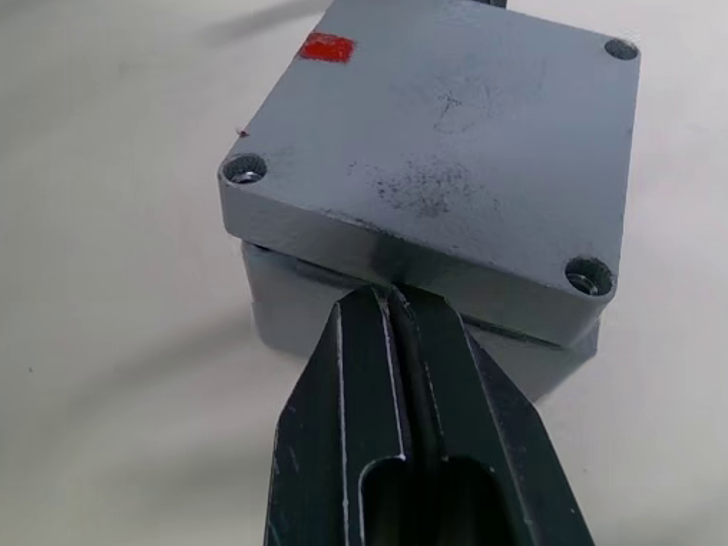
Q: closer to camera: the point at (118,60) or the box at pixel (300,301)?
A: The box at pixel (300,301).
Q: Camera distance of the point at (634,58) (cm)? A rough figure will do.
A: 13 centimeters.
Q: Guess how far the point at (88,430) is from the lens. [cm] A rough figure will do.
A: 12 centimeters.
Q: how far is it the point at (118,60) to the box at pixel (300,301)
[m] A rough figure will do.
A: 0.13 meters.
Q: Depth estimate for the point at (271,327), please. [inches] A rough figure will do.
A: 5 inches.
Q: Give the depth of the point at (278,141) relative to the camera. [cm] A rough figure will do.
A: 10 centimeters.
